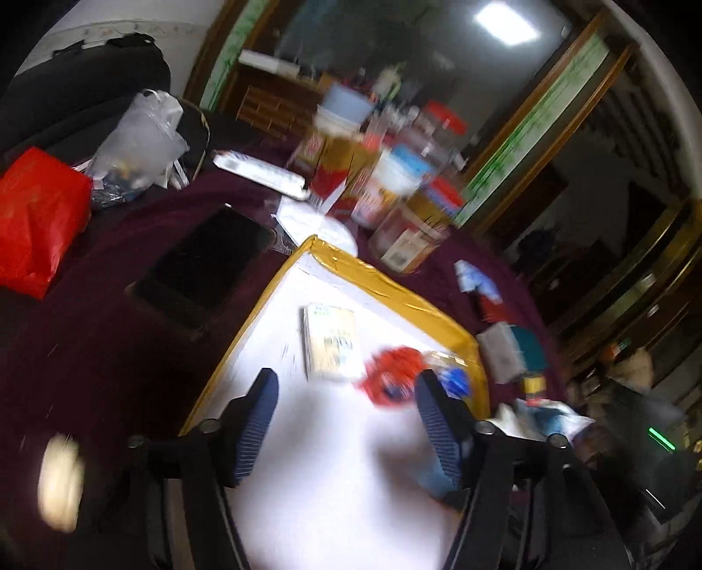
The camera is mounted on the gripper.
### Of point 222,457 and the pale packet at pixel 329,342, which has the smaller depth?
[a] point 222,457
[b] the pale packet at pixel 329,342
[a]

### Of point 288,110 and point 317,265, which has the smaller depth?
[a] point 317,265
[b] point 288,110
[a]

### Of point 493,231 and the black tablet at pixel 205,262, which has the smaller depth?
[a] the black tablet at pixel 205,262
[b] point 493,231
[a]

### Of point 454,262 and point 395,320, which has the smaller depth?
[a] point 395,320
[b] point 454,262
[a]

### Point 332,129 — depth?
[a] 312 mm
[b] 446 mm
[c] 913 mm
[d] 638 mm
[a]

